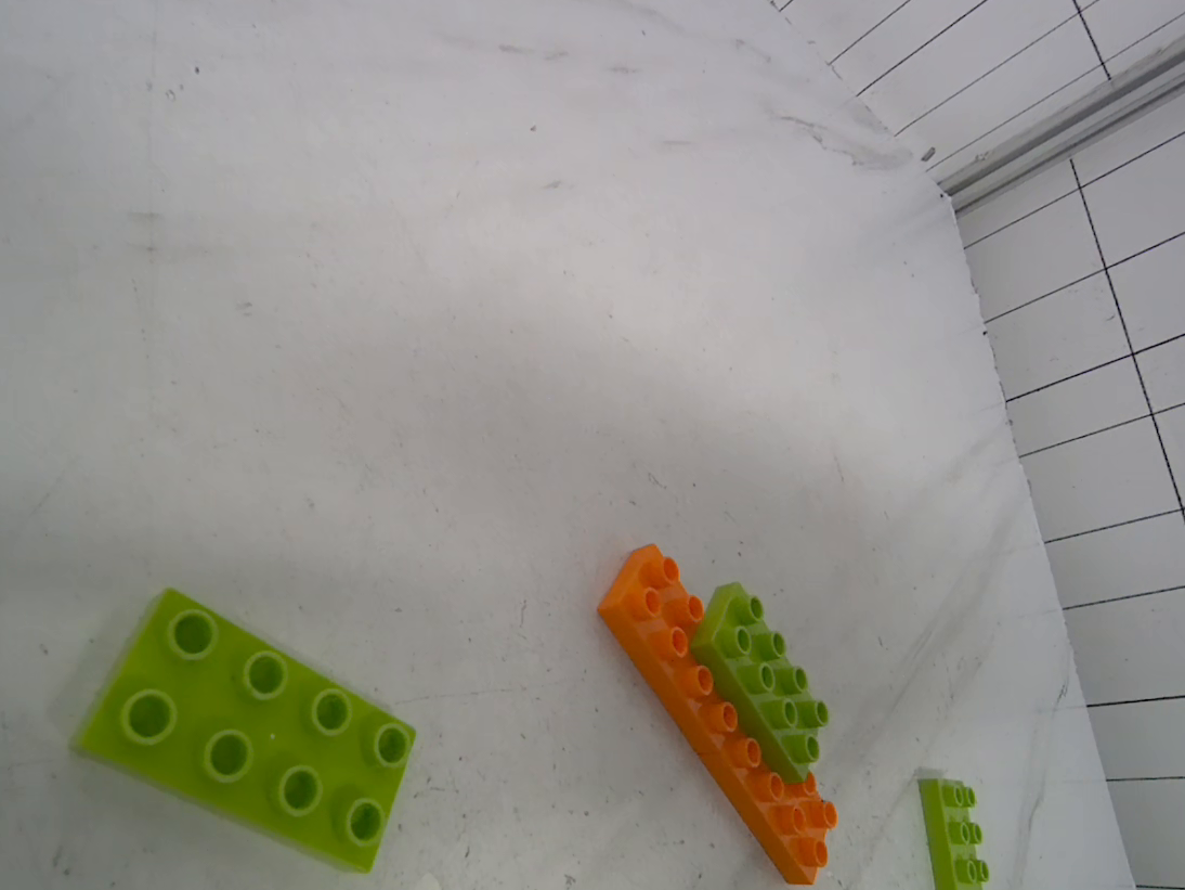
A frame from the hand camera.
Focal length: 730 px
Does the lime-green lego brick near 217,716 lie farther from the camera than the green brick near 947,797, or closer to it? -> closer
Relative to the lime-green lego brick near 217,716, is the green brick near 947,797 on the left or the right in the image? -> right
